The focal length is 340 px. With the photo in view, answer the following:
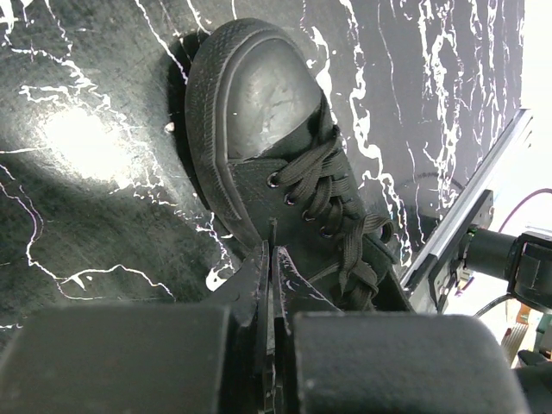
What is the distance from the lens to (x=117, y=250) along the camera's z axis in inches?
6.69

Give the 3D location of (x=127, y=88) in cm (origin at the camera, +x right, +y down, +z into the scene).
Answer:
(-7.0, -5.7, 15.6)

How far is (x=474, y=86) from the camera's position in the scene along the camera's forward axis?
1.367 ft

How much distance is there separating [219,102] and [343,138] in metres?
0.142

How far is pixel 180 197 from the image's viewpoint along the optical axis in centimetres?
18.7

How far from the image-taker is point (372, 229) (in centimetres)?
20.3

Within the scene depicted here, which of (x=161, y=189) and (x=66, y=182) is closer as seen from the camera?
(x=66, y=182)

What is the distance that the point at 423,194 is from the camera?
387 mm

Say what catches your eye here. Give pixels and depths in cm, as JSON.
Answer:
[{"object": "bench", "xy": [86, 172], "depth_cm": 15.3}, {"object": "sneaker", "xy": [285, 172], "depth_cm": 17.4}]

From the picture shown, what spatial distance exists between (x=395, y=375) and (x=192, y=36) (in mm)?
183

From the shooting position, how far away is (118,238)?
0.554 feet

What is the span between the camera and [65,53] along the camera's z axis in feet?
0.454

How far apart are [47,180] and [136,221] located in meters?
0.044

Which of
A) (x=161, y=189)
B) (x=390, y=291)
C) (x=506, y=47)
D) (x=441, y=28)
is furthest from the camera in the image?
(x=506, y=47)

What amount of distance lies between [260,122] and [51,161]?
94 mm

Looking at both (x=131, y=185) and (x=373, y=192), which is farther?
(x=373, y=192)

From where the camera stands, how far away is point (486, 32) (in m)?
0.405

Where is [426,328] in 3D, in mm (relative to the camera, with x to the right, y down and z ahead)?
(16, 13, 36)
